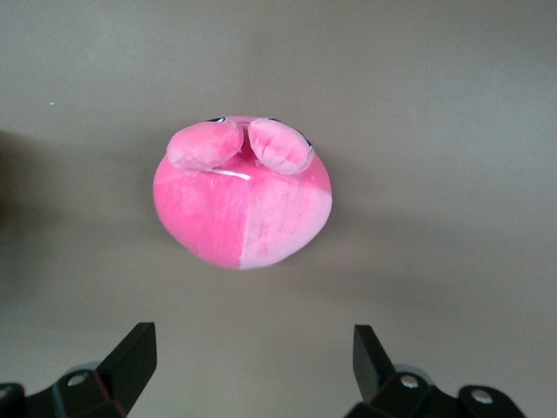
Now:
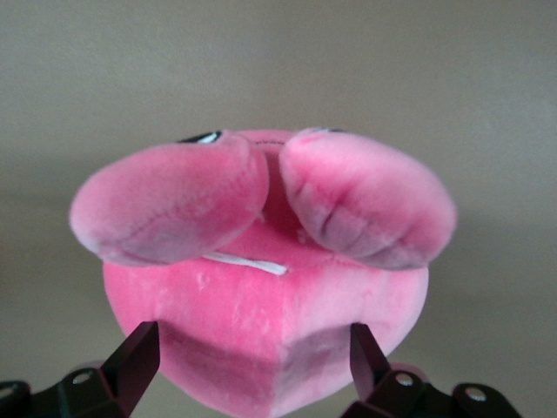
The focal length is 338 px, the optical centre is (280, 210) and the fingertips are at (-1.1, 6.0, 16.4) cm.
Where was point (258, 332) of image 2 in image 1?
[237, 206]
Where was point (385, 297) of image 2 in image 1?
[298, 198]
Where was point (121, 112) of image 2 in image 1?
[154, 100]
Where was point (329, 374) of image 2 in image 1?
[271, 238]
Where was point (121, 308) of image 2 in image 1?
[167, 204]
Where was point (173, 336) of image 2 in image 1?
[196, 215]
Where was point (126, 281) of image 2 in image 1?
[172, 190]
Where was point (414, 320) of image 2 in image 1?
[322, 220]
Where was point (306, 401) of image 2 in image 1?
[260, 252]
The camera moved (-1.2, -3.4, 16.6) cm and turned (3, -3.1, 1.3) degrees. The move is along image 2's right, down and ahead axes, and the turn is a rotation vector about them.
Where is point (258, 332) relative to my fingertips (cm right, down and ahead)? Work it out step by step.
In image 1: (237, 206)
Lens distortion: small
Corrected for the turn = (237, 206) rotated by (-3, 3.1, -1.3) degrees = (256, 224)
Disparity in y = 224 − 332 = -108 px
Pixels from centre = 224 − 210 = 14 px
Depth = (focal length × move down − pixels from centre × move ahead) ÷ disparity = (338 × (-3.4) − 14 × 16.6) ÷ (-108) = (-1149.2 − 232.4) ÷ (-108) = -1381.6 ÷ (-108) = 12.8 cm
Right of the camera = (x − centre x) × depth ÷ focal length = (258 − 280) × 12.8 ÷ 338 = -0.8 cm
Down from the camera = (y − centre y) × depth ÷ focal length = (332 − 210) × 12.8 ÷ 338 = 4.6 cm
From the fingertips = (right, down, depth) − fingertips = (-0.8, 4.6, 12.8) − (-1.1, 6.0, 16.4) = (0.3, -1.4, -3.6) cm
Between the fingers? maybe
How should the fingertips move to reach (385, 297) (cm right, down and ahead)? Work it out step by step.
In image 1: (298, 198)
Lens distortion: small
Corrected for the turn = (298, 198) rotated by (-3, 3.1, -1.3) degrees = (316, 215)
Disparity in y = 215 − 297 = -82 px
Pixels from centre = 215 − 210 = 5 px
Depth = (focal length × move down − pixels from centre × move ahead) ÷ disparity = (338 × (-3.4) − 5 × 16.6) ÷ (-82) = (-1149.2 − 83) ÷ (-82) = -1232.2 ÷ (-82) = 15.0 cm
Right of the camera = (x − centre x) × depth ÷ focal length = (385 − 280) × 15.0 ÷ 338 = 4.7 cm
Down from the camera = (y − centre y) × depth ÷ focal length = (297 − 210) × 15.0 ÷ 338 = 3.9 cm
From the fingertips = (right, down, depth) − fingertips = (4.7, 3.9, 15.0) − (-1.1, 6.0, 16.4) = (5.8, -2.1, -1.4) cm
Between the fingers? no
